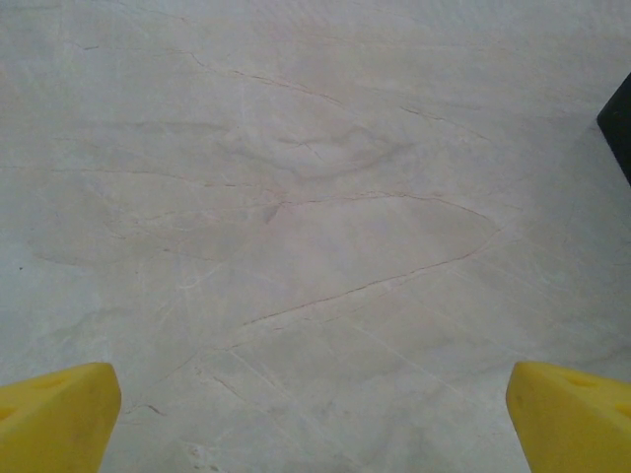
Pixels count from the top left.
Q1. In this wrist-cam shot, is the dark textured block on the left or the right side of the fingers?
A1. right

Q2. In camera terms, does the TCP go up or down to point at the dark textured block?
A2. up

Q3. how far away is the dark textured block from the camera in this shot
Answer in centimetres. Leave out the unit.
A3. 20.3

